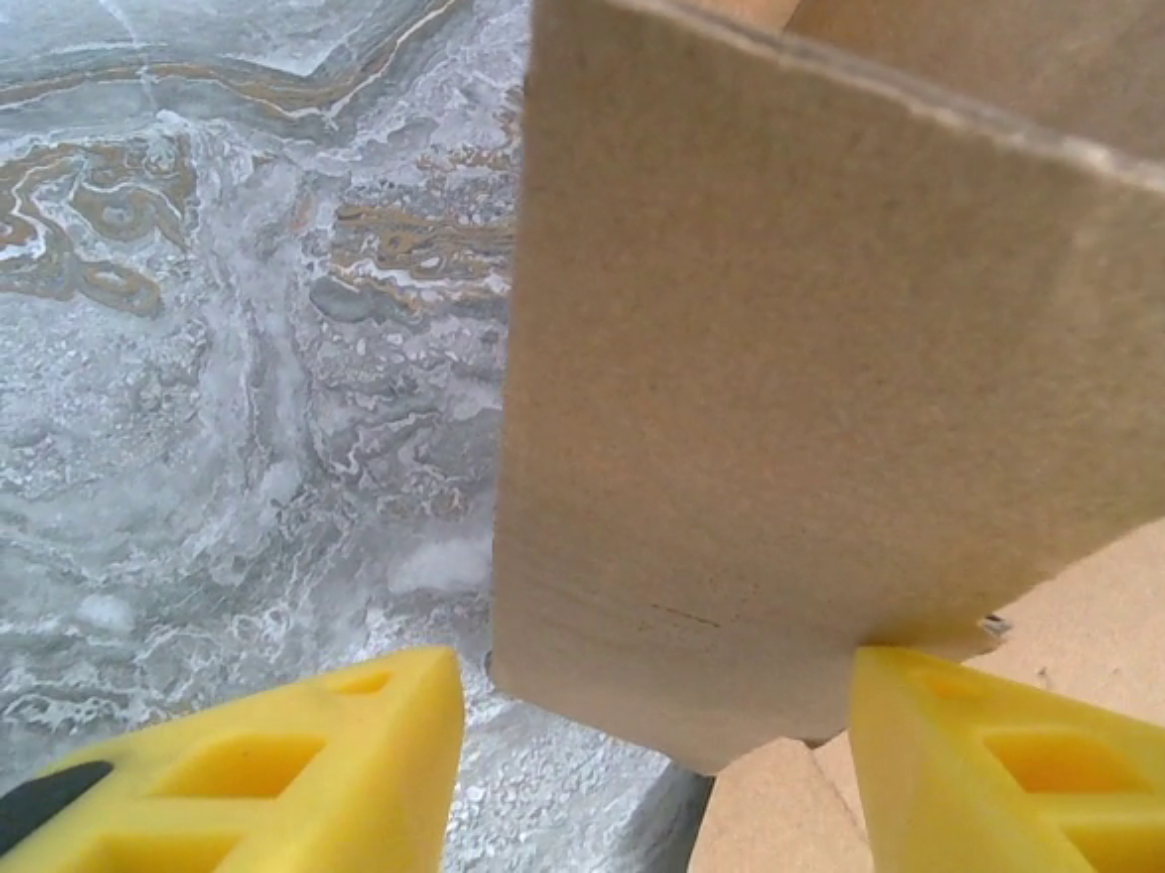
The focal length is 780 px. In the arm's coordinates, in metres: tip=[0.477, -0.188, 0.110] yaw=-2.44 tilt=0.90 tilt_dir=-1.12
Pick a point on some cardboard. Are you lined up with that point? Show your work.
Cardboard: pixel (870, 346)
Spot straight below the gripper: (538, 714)
Error right in the picture: about 0.001 m
Error up in the picture: about 0.021 m
Picture right, in the arm's axes = (cos(yaw), sin(yaw)) = (cos(-2.44), sin(-2.44)) = (-0.764, -0.645)
Picture up, in the arm's axes = (-sin(yaw), cos(yaw)) = (0.645, -0.764)
Move = error right * picture right + error up * picture up = 0.001 * (-0.764, -0.645) + 0.021 * (0.645, -0.764) = (0.013, -0.017) m
Target = tip + move = (0.477, -0.188) + (0.013, -0.017) = (0.490, -0.205) m
Distance to move = sqrt(0.013^2 + (-0.017)^2) = 0.021 m
Lined up (within 0.02 m)? 0.021 >= 0.02, so no
